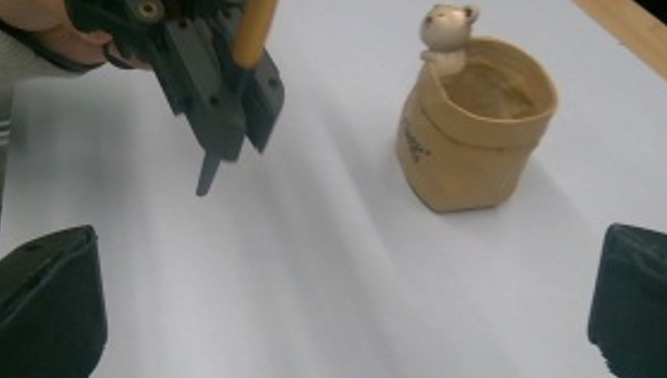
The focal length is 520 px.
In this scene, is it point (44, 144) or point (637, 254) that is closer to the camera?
point (637, 254)

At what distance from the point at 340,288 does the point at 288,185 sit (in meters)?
0.078

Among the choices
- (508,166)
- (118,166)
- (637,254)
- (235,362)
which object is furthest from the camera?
(118,166)

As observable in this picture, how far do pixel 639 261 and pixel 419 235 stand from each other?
23.1 centimetres

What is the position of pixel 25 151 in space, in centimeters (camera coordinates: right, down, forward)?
(-19.7, -2.4, 31.9)

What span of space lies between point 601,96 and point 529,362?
9.80 inches

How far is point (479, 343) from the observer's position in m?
0.267

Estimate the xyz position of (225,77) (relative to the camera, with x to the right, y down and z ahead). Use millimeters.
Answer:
(-33, -34, 158)

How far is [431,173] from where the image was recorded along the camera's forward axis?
0.305 meters

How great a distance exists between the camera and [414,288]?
0.285 m

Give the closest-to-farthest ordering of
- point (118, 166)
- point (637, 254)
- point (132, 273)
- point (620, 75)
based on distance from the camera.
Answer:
point (637, 254), point (132, 273), point (118, 166), point (620, 75)

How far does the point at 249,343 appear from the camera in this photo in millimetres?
252

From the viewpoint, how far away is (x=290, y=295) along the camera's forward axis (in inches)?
10.74

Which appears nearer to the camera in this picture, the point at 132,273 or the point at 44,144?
the point at 132,273

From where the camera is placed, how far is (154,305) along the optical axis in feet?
0.850

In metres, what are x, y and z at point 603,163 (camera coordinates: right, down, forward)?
(0.184, -0.017, 0.369)

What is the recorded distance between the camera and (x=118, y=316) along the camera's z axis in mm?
253

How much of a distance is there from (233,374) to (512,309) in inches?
5.96

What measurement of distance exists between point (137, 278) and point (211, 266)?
3.9 centimetres

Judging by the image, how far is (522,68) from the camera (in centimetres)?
31.0

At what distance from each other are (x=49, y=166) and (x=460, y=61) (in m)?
0.254

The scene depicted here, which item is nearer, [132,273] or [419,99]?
[132,273]

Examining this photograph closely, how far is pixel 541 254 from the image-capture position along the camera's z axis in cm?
31.0
